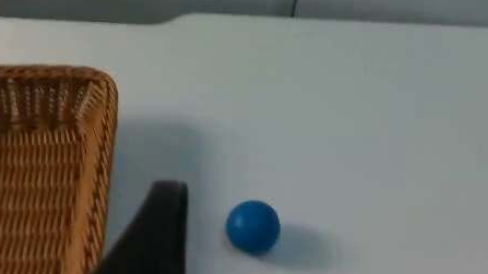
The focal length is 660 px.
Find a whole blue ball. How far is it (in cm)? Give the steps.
Position in the image: (252, 226)
Edge pixels: (227, 218), (279, 236)
Apparent size = sqrt((279 - 227)**2 + (236 - 218)**2) = 55 px
Actual size ~ 4.3 cm
Depth = focal length * actual size / apparent size = 660 * 4.3 / 55 = 51.6 cm
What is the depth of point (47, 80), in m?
0.599
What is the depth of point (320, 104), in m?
0.680
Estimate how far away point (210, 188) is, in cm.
59.2
